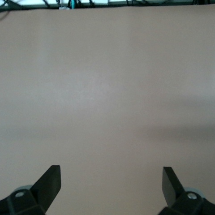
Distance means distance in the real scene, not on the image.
Point (192, 176) lies at a distance from point (123, 199) of about 21.9 cm.
Between point (151, 175) and point (17, 71), the distance is 51.5 cm.
Point (123, 199) lies at roughly 52.0 cm from the camera.
The camera's distance to point (151, 175) comes out to 50.1 cm.
Point (192, 176) sits 48.1 cm from the camera.
Between point (47, 185) and point (32, 58), the one more in the foreground is point (47, 185).
The depth of point (17, 71) is 55.5 cm.
